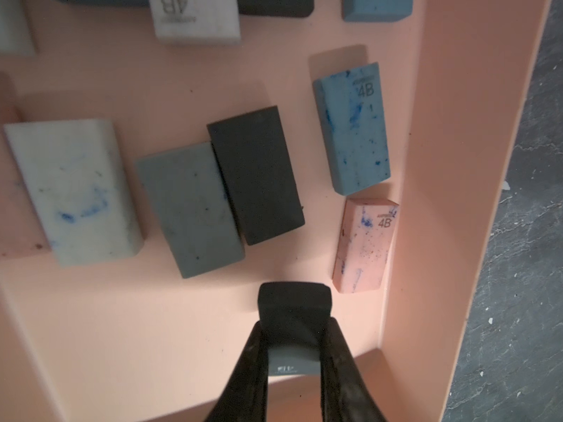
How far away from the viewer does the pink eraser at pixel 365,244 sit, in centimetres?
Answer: 10.7 cm
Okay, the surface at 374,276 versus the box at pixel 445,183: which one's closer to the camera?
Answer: the box at pixel 445,183
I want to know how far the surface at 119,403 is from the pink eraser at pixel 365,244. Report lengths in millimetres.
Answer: 134 mm
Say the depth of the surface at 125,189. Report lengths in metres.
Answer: 0.084 m
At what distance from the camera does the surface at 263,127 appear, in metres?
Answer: 0.077 m
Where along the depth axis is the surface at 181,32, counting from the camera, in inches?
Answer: 2.7 in
